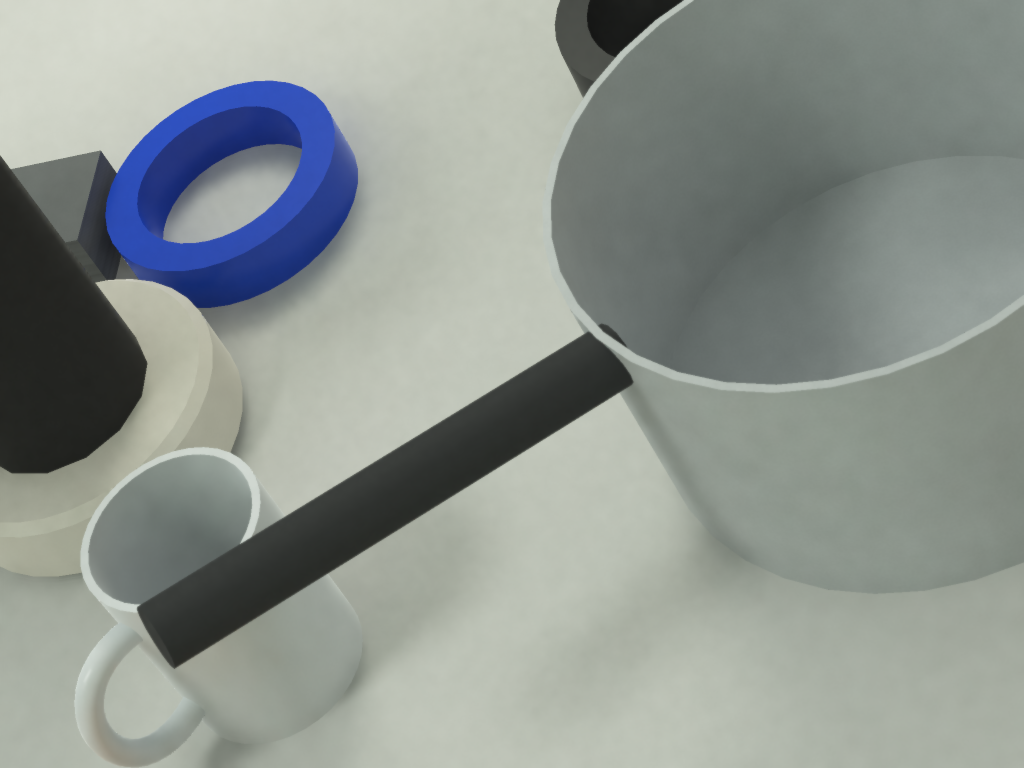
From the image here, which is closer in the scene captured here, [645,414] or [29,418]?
[645,414]

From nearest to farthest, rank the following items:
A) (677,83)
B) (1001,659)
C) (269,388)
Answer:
(1001,659)
(677,83)
(269,388)

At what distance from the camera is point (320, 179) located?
105.9 centimetres

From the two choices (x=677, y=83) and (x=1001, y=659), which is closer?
(x=1001, y=659)

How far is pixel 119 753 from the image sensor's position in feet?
2.901

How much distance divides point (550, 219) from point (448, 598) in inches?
5.98

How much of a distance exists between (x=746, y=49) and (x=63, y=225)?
0.321 m

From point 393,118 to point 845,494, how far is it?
35.7 centimetres

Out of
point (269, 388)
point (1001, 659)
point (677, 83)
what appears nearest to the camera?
point (1001, 659)

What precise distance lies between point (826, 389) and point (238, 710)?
25.4 centimetres

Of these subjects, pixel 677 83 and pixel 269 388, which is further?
pixel 269 388

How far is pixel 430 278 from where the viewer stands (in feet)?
3.395

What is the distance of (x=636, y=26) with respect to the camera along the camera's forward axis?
1060 millimetres

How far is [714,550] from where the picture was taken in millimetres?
899

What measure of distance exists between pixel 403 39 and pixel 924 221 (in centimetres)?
28.4

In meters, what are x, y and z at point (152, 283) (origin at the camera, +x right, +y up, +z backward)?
(-0.144, 0.040, -1.043)

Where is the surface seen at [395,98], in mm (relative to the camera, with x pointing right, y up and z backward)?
(-50, 122, -1111)

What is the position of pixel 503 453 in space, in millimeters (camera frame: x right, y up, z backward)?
(-3, -22, -808)

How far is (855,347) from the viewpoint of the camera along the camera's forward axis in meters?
0.927

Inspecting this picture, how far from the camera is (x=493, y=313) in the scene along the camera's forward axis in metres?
1.010

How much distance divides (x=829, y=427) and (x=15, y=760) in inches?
13.73

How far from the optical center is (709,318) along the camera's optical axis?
961 mm

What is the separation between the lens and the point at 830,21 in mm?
922
